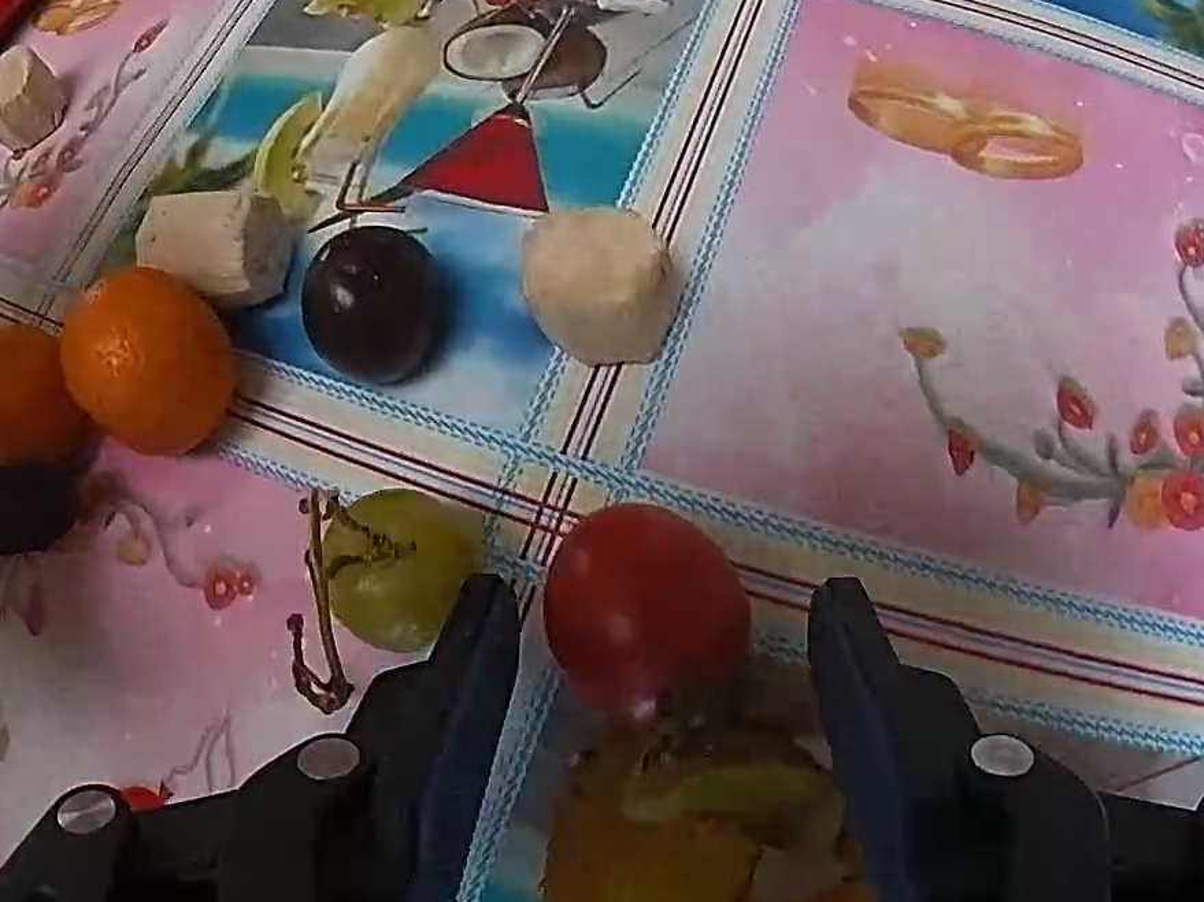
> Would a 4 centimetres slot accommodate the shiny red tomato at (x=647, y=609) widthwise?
Yes
